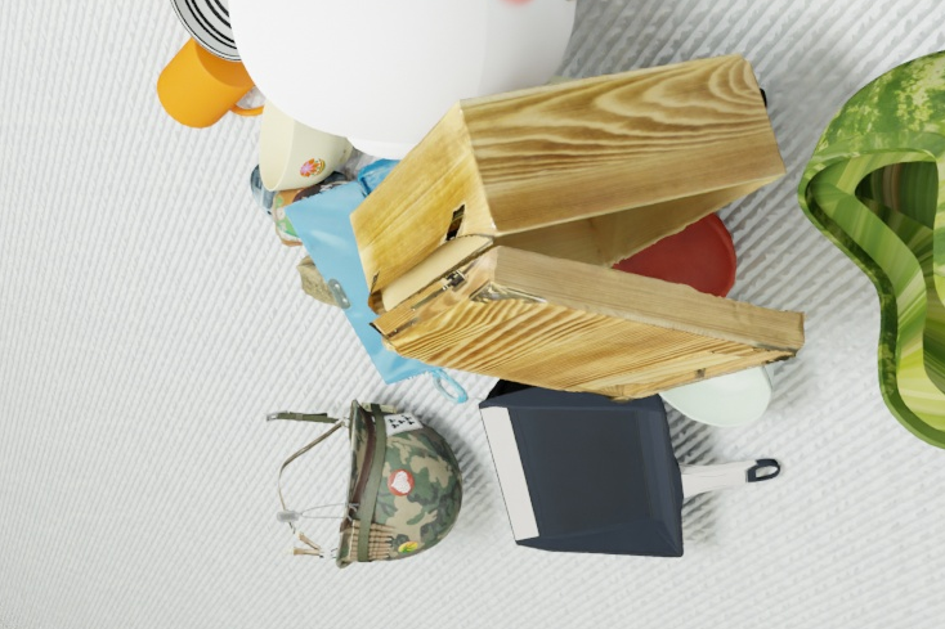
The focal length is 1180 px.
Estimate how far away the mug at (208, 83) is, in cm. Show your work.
Edge pixels: (156, 83), (253, 83)
Physical size ≈ 9.9 cm
Size in pixels = 253 − 156 = 97 px
Depth = focal length × physical size ÷ size in pixels = 1180 × 9.9 ÷ 97 = 120.4 cm
